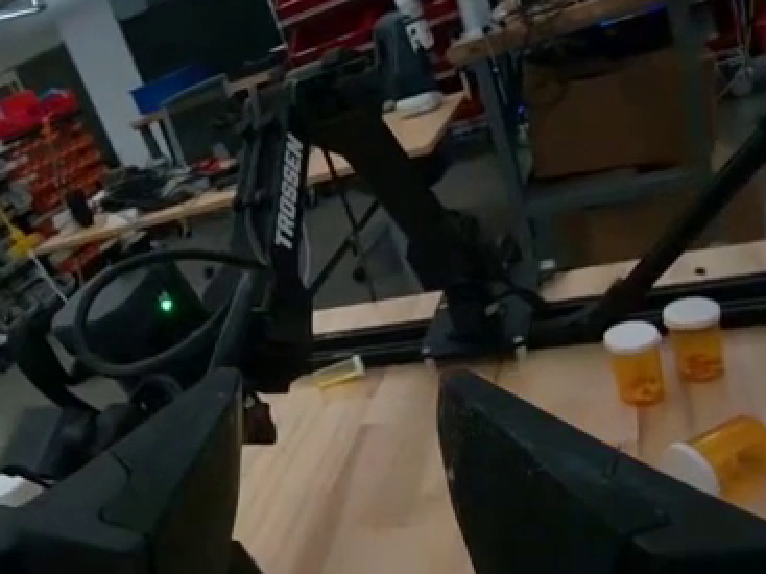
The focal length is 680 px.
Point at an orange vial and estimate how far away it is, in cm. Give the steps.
Location: (629, 337)
Opposite edges: (631, 322), (637, 405)
Span in the image = √((637 - 631)² + (405 - 322)²) = 83 px
True span ≈ 7.7 cm
Distance from the camera = focal length × true span / span in the image = 680 × 7.7 / 83 = 63.1 cm
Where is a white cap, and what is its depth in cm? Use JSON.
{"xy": [693, 312], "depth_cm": 61.4}
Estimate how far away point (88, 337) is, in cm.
34.2
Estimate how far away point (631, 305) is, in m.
0.71
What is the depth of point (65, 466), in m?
0.31
